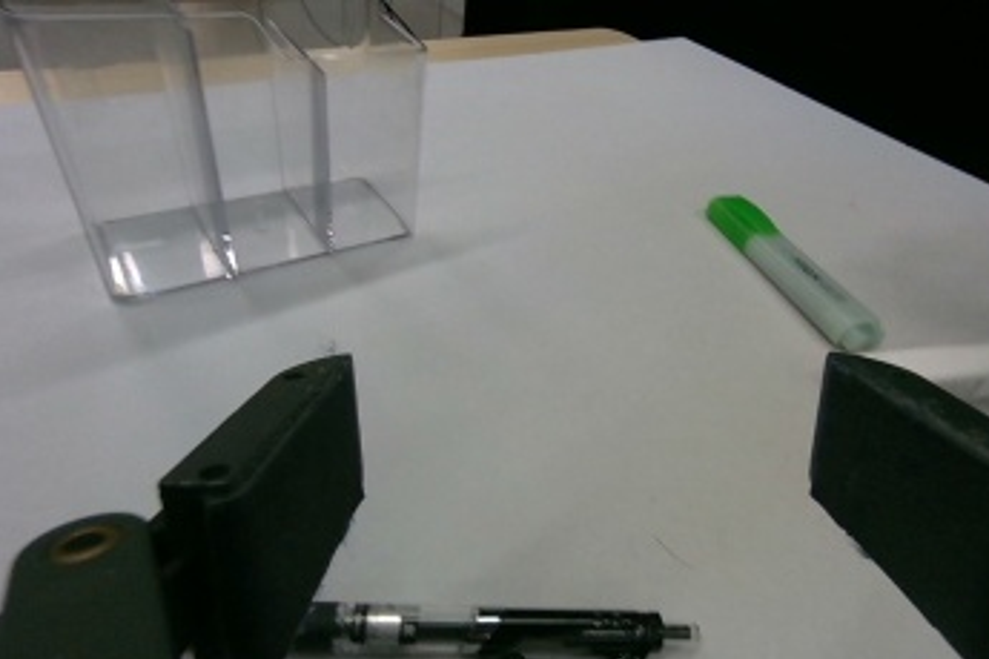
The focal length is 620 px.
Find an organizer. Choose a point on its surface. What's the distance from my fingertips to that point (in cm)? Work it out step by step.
Where the fingertips would meet: pixel (591, 385), depth ≈ 11.4 cm
Organizer: pixel (227, 107), depth ≈ 20.9 cm
Forward = object depth - fingertip depth = 20.9 - 11.4 = 9.5 cm
Right of the fingertips ≈ -11.5 cm
Down from the fingertips ≈ -8.8 cm
Straight-line distance = √(forward² + right² + down²) = √(9.5² + (-11.5)² + (-8.8)²) = 17.3 cm
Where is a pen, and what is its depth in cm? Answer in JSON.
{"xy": [600, 640], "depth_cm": 16.3}
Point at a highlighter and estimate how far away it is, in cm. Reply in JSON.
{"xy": [844, 322], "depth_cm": 28.3}
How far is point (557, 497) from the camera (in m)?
0.20
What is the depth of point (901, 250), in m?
0.38
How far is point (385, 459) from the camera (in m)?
0.20
